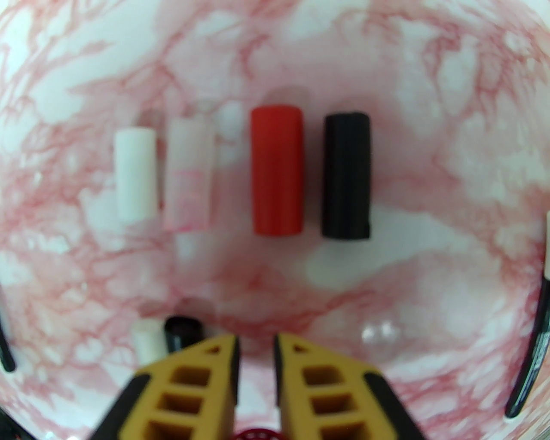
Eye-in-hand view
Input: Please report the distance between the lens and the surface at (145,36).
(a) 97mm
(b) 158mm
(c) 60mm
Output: (a)
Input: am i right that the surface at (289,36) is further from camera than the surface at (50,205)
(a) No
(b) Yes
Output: (a)
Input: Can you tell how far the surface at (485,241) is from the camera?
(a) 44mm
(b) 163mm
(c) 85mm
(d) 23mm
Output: (c)
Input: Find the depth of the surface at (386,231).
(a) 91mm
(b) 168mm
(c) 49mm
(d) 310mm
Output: (a)
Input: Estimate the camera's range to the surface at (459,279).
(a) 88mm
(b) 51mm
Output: (a)
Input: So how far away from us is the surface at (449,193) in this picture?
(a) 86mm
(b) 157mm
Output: (a)
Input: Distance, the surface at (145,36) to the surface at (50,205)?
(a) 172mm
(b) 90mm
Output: (b)
